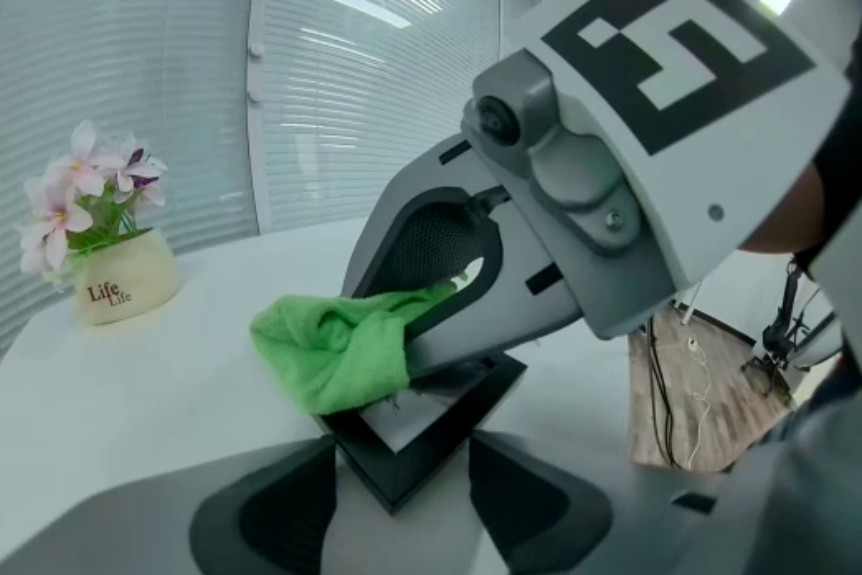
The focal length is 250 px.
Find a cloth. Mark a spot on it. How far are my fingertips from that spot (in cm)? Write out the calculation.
Where the fingertips would meet: pixel (416, 425), depth ≈ 11.0 cm
Cloth: pixel (332, 354), depth ≈ 11.8 cm
Ahead = object depth - fingertip depth = 11.8 - 11.0 = 0.8 cm
Right of the fingertips ≈ -4.0 cm
Down from the fingertips ≈ -3.2 cm
Distance = sqrt(ahead^2 + right^2 + down^2) = sqrt(0.8^2 + (-4.0)^2 + (-3.2)^2) = 5.2 cm
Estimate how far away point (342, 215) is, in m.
0.609
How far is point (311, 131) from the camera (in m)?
0.459
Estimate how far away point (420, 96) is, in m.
0.610
